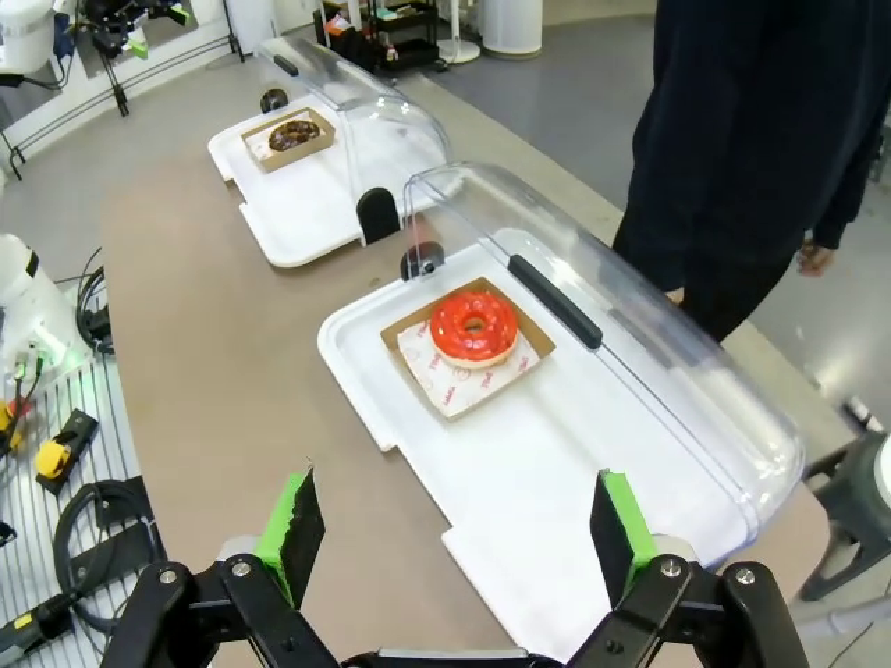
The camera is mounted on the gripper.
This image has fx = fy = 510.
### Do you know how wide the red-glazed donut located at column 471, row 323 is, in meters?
approximately 0.091 meters

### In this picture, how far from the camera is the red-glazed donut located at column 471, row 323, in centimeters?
approximately 53.9 centimeters

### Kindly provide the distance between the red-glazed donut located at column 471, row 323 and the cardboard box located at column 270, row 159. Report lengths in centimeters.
approximately 48.3 centimeters

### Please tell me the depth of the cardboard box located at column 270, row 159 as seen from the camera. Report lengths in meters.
approximately 0.764 meters

